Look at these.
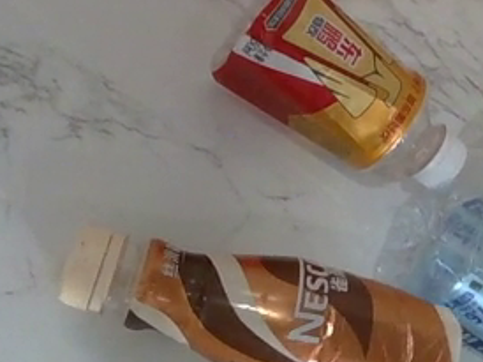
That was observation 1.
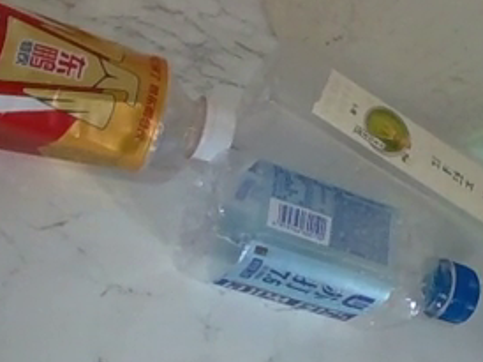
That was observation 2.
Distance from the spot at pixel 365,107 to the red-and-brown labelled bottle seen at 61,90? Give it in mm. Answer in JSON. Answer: {"estimate_mm": 157}
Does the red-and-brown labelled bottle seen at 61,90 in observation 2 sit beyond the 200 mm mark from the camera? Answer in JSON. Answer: {"estimate": true}
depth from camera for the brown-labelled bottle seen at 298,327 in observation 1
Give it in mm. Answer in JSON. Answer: {"estimate_mm": 272}
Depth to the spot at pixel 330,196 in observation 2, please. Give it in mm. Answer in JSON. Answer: {"estimate_mm": 338}
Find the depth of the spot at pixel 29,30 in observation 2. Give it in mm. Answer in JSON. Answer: {"estimate_mm": 303}
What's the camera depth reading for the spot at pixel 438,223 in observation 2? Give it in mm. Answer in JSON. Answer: {"estimate_mm": 368}
